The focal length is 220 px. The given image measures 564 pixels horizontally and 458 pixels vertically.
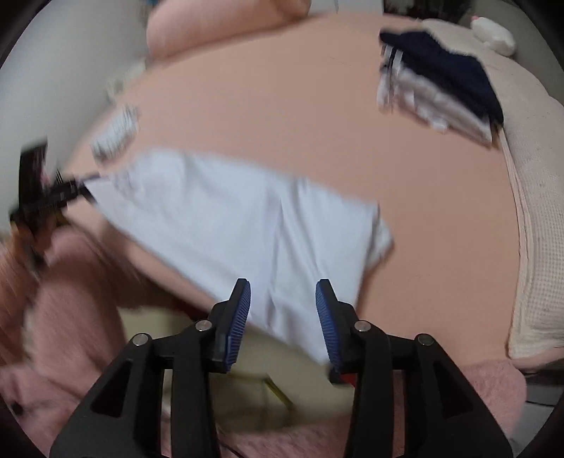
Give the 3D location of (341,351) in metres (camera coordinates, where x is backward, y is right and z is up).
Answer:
(-0.067, 0.022, -0.043)

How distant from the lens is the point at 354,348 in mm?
68

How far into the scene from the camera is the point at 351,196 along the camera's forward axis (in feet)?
0.771

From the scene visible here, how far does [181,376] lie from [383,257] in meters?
0.204

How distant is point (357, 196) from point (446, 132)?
8.04 inches

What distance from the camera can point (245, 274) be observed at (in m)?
0.217

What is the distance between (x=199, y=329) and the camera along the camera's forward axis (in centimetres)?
7.1

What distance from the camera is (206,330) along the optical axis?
0.071 m

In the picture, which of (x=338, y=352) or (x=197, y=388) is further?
(x=338, y=352)

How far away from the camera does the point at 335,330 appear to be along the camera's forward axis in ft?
0.253

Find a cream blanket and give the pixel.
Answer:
[539, 229]

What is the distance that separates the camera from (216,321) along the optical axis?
0.254 feet

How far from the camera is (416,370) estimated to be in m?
0.054

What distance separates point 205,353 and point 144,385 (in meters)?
0.025

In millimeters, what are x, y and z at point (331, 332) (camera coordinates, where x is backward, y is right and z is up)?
(-81, 21, -42)

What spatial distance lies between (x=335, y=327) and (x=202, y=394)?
0.056 meters

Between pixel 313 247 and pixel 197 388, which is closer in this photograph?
pixel 197 388

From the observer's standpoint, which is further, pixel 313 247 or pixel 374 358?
pixel 313 247
